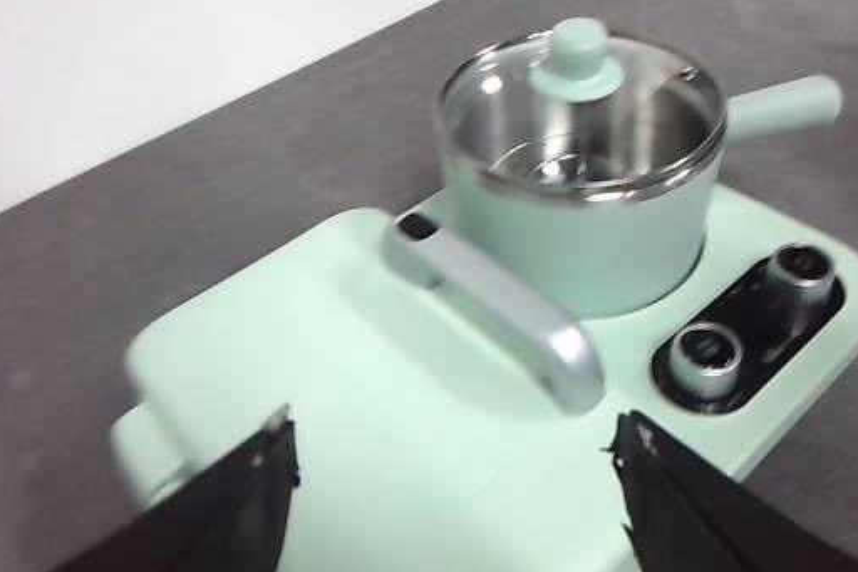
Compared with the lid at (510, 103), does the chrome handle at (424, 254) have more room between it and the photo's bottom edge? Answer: No
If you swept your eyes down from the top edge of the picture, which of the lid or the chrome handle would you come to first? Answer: The lid
